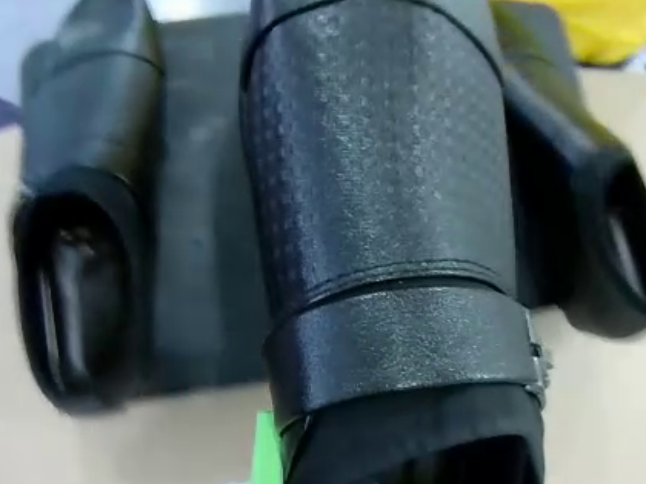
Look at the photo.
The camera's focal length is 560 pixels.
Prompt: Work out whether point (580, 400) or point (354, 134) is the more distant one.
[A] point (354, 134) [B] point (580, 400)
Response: B

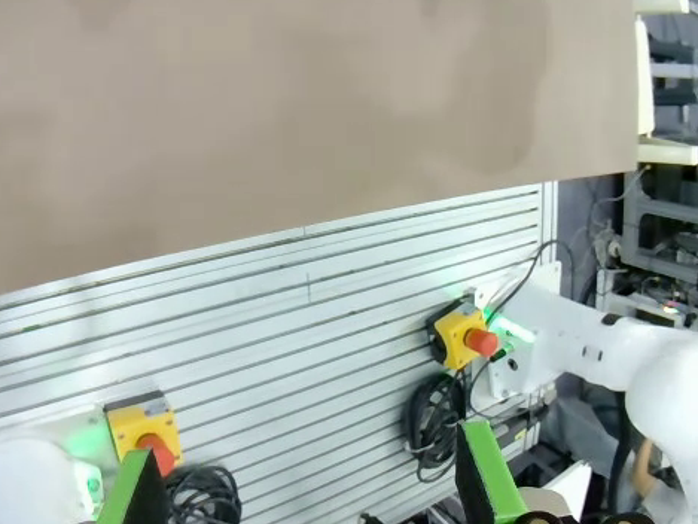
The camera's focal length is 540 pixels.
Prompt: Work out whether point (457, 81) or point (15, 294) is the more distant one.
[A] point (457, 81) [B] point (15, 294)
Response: A

